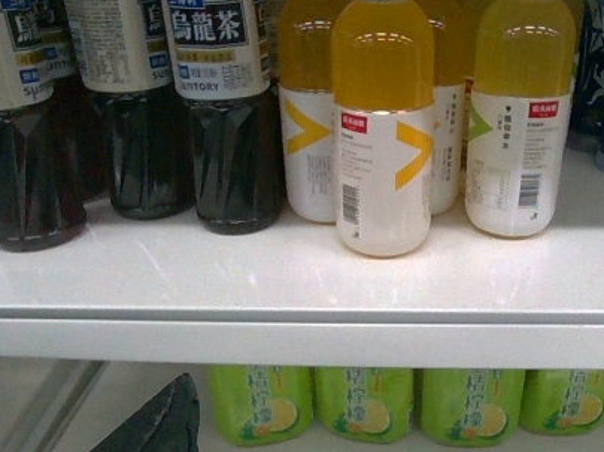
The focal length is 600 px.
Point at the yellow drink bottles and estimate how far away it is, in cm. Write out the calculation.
Position in the image: (381, 108)
Opposite edges: (336, 105), (433, 105)
Size in the image = 433 - 336 = 97 px
Physical size ~ 5.9 cm
Distance from the camera = focal length * physical size / size in the image = 600 * 5.9 / 97 = 36.5 cm
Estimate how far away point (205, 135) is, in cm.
39.7
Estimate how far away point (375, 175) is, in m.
0.368
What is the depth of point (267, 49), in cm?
39.8
